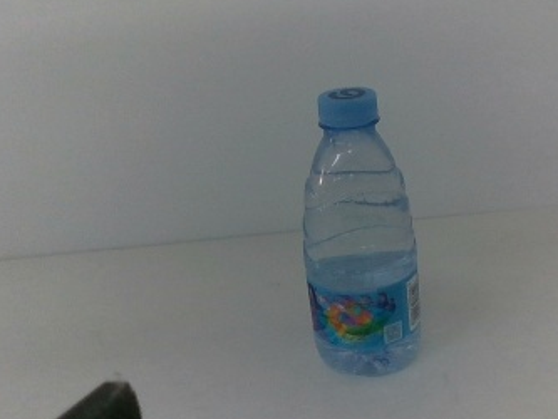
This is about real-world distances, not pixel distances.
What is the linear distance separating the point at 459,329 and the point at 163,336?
7.93 inches

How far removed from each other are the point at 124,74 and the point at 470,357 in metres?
0.354

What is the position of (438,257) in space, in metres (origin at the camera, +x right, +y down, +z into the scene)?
(0.123, 0.037, 0.578)

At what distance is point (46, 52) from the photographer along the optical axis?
0.618 metres

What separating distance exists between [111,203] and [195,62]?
150 mm

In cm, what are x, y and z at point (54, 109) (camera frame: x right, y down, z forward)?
(-18.2, -8.1, 63.9)

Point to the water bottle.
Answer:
(361, 245)

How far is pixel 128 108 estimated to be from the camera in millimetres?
635

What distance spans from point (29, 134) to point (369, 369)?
37.0cm

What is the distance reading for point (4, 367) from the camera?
1.692 ft

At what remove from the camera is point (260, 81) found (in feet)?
2.024

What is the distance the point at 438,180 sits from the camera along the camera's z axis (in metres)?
0.640

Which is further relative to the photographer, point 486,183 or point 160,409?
point 486,183

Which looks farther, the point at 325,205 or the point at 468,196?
the point at 468,196

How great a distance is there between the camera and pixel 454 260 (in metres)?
0.569

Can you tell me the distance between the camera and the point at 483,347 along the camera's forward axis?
0.457m

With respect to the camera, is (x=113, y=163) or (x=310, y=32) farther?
(x=113, y=163)

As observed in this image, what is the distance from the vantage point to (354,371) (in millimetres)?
440
